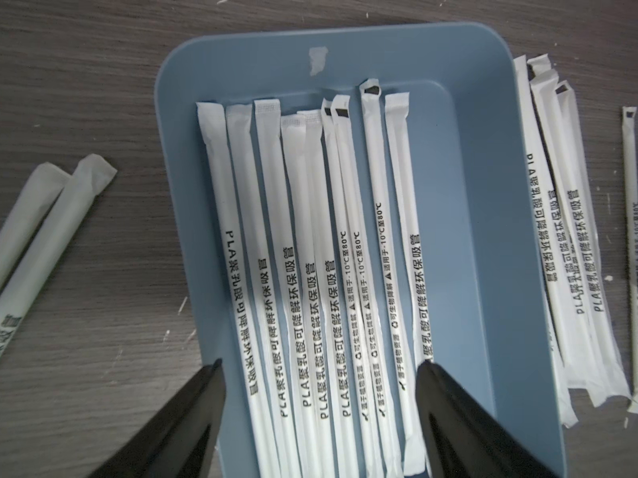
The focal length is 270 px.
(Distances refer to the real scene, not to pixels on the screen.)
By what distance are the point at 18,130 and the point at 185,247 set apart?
114 mm

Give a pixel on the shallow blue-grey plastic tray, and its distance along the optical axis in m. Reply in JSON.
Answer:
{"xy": [475, 207], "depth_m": 0.182}

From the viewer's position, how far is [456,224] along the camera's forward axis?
185 millimetres

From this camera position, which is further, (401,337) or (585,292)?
(585,292)

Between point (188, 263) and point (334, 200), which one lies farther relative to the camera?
point (334, 200)

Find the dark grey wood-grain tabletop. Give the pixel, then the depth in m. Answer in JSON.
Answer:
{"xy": [50, 104], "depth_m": 0.136}

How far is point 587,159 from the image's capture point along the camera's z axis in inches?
8.64

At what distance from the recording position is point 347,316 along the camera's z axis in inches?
6.59

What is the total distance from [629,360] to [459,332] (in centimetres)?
18.1

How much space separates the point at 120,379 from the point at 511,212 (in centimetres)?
24.4

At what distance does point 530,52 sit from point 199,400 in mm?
291

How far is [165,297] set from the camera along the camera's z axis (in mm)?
152

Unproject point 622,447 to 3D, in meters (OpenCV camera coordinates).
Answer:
(0.256, 0.165, 0.236)

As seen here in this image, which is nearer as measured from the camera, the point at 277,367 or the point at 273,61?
the point at 273,61

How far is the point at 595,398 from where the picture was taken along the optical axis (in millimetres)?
221

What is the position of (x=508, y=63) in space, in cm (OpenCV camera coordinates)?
(10.5, -9.1, 14.8)

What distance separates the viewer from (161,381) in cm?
15.4

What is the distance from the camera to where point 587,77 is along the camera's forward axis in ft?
0.708

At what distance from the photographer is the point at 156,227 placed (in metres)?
0.150
